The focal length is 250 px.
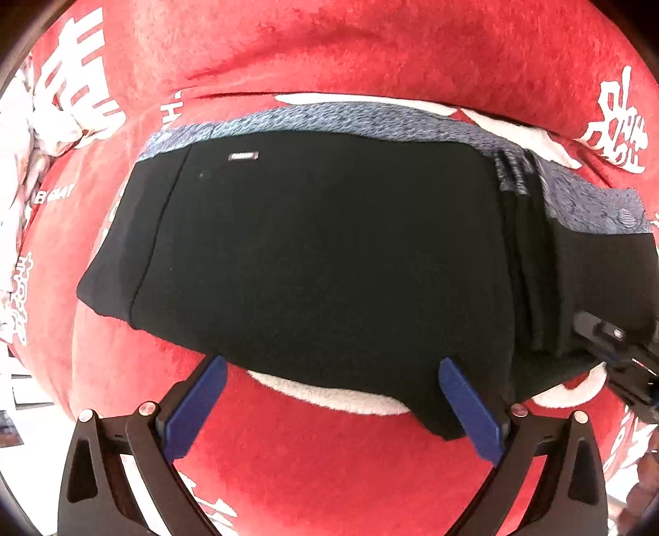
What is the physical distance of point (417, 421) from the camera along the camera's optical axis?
0.135 metres

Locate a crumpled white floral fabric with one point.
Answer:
(25,136)

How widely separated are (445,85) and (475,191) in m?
0.141

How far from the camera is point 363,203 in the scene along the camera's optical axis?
0.147m

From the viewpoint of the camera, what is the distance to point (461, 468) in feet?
0.406

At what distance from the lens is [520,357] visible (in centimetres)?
12.0

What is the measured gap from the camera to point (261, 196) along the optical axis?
15.2cm

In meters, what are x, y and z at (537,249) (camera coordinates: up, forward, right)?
(0.020, 0.125, 0.135)

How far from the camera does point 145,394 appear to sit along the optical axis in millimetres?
150

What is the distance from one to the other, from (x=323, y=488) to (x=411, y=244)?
0.558 feet

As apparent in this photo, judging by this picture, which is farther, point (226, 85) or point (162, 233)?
point (226, 85)

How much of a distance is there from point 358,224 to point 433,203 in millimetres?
50

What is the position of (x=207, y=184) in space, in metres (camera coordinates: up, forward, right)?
(0.070, 0.159, -0.089)

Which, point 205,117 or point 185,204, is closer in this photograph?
point 185,204

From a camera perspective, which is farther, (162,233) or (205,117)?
(205,117)

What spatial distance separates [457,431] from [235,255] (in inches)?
6.64

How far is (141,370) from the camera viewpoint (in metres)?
0.155

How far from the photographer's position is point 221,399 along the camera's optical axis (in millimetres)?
147

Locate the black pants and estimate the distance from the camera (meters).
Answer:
[321,256], 0.141 meters

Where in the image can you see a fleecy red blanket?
[371, 54]
